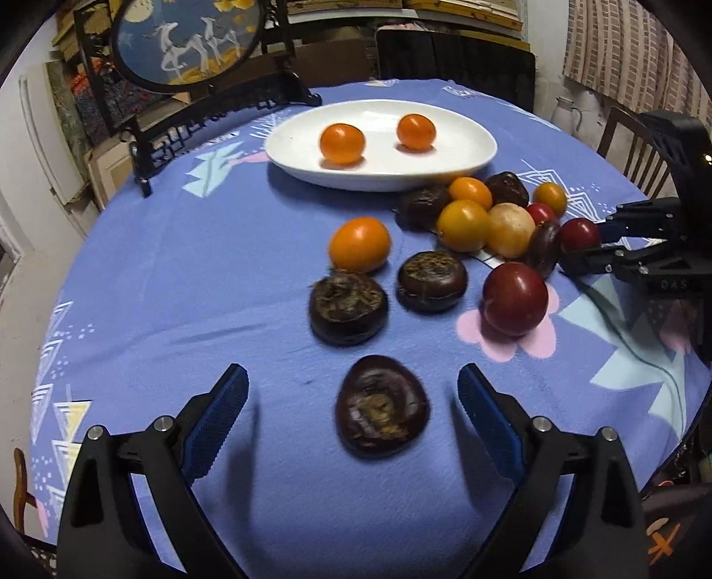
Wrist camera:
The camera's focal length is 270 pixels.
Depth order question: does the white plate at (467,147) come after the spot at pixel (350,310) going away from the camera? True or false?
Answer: True.
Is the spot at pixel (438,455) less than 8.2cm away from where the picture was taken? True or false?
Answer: False.
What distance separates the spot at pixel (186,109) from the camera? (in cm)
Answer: Roughly 34.0cm from the viewpoint.
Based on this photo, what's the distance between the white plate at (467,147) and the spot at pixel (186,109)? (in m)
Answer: Somewhere around 0.467m.
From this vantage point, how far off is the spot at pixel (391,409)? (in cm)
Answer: It's about 10.5cm away.
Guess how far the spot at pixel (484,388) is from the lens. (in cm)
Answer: That's 8.8cm.
